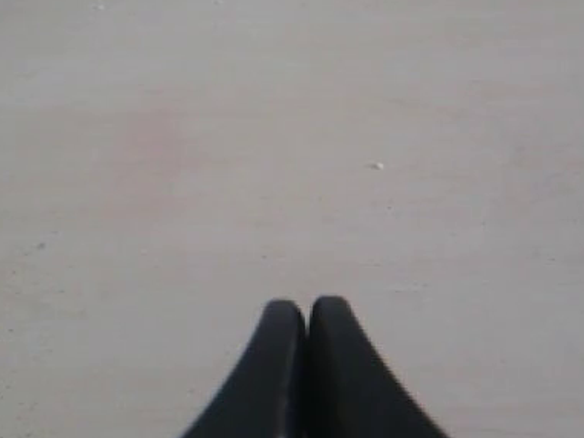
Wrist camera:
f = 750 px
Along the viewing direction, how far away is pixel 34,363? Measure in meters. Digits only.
0.338
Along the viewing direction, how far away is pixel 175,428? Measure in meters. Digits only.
0.311
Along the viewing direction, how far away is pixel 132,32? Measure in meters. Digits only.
0.556
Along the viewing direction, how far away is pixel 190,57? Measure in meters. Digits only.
0.525
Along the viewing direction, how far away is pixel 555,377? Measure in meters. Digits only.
0.317
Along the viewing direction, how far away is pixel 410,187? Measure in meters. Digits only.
0.409
